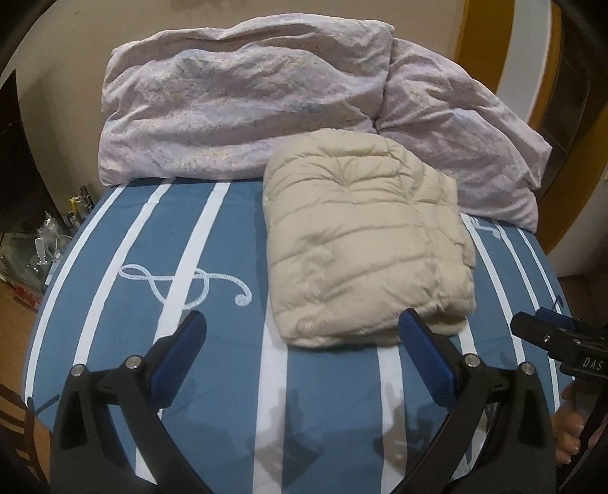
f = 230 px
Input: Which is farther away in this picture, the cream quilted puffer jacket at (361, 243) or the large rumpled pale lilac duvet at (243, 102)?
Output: the large rumpled pale lilac duvet
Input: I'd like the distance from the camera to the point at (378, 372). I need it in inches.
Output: 9 inches
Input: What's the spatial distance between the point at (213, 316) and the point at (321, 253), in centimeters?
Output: 15 centimeters
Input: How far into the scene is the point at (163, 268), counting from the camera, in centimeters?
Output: 29 centimeters
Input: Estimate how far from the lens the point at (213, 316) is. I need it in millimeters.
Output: 254 millimeters
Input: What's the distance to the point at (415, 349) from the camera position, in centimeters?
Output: 9 centimeters
